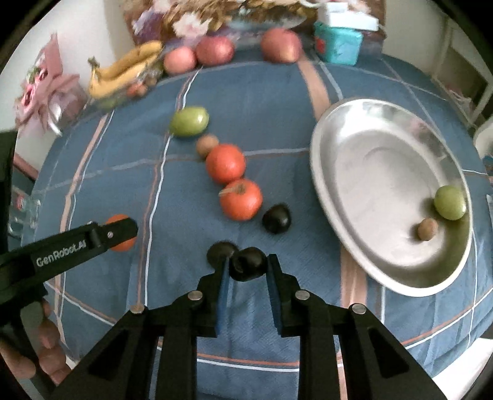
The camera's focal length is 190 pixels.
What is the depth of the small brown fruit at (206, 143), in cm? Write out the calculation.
Real span ≈ 2.7 cm
Edges: (197, 153), (214, 135)
Apparent span = √((214 - 197)² + (153 - 135)²) = 25 px
Depth = focal length × real span / apparent span = 190 × 2.7 / 25 = 20.5 cm
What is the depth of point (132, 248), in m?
0.18
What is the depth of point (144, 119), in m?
0.26
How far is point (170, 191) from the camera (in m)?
0.20
